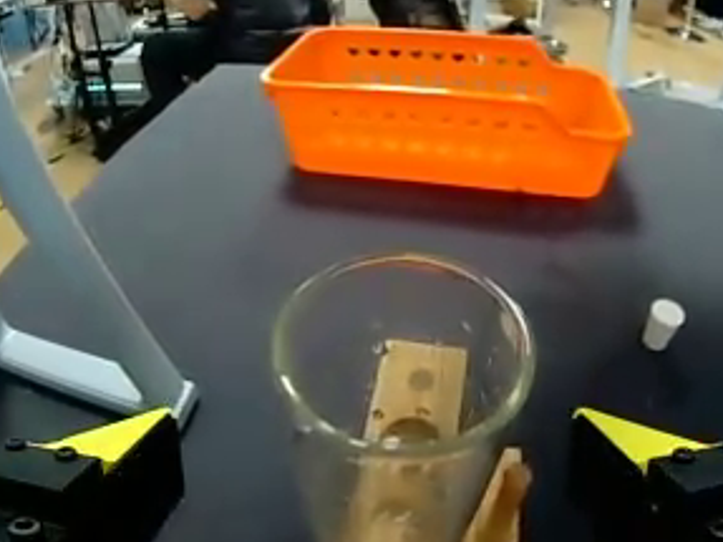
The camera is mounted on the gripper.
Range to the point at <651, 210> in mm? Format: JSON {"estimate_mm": 396}
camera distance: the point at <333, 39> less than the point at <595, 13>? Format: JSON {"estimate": true}
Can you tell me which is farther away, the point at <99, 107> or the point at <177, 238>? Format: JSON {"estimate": "point at <99, 107>"}
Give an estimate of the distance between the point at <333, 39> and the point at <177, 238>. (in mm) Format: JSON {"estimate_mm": 256}
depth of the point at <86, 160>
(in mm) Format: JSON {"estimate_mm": 2082}
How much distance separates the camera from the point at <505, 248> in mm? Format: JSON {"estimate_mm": 370}
